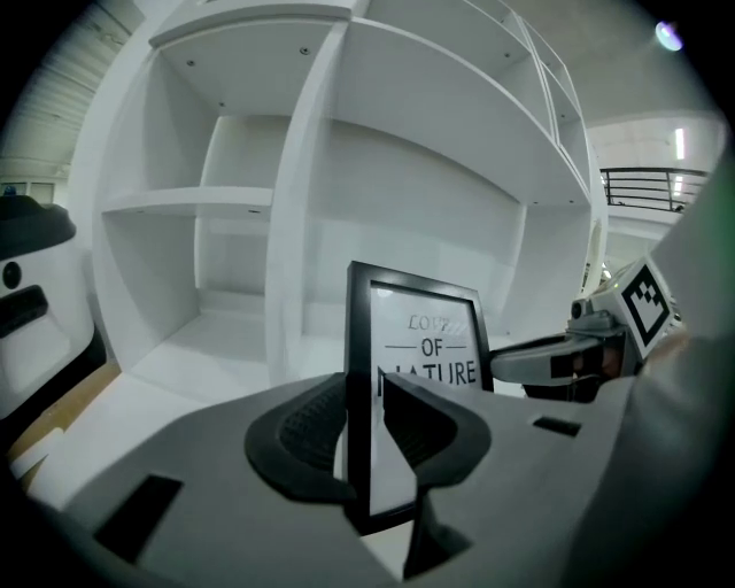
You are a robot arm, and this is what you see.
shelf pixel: 287,172
